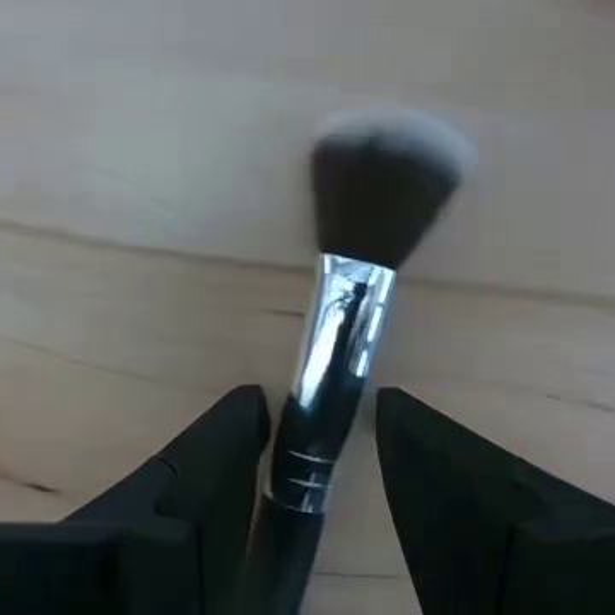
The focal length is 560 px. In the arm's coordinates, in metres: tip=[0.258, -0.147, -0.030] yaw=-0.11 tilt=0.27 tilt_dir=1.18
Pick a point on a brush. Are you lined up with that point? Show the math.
Brush: pixel (349, 325)
Where the gripper would land: (315, 406)
Offset right in the picture: about 0.003 m
Offset up in the picture: about 0.018 m
Picture right, in the arm's axes = (cos(yaw), sin(yaw)) = (cos(-0.11), sin(-0.11)) = (0.994, -0.110)
Picture up, in the arm's axes = (-sin(yaw), cos(yaw)) = (0.110, 0.994)
Move = offset right * picture right + offset up * picture up = 0.003 * (0.994, -0.110) + 0.018 * (0.110, 0.994) = (0.005, 0.018) m
Target = tip + move = (0.258, -0.147) + (0.005, 0.018) = (0.263, -0.129) m
Distance to move = sqrt(0.005^2 + 0.018^2) = 0.019 m
Lined up (within 0.02 m)? 0.019 < 0.02, so yes
